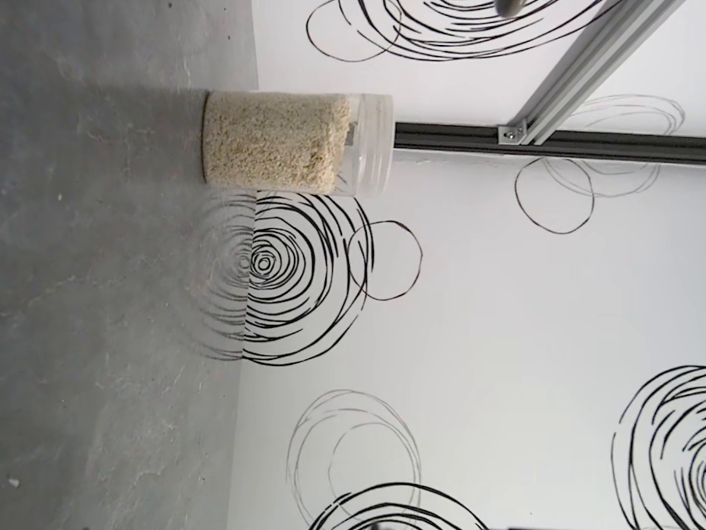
how far away is point column 348, row 33 from the camera in this shot

65.8cm.

How far back from the lens is point column 403, row 383?

79.2cm.

Who's closer to the camera, point column 695, row 49 or point column 130, row 31?

Point column 130, row 31.

How far does the camera sit from point column 333, row 120?

33.0cm.

How far off is point column 455, row 493 from whoever took this picture?

76.7cm.

Depth to point column 579, row 329, please.

84.7cm.

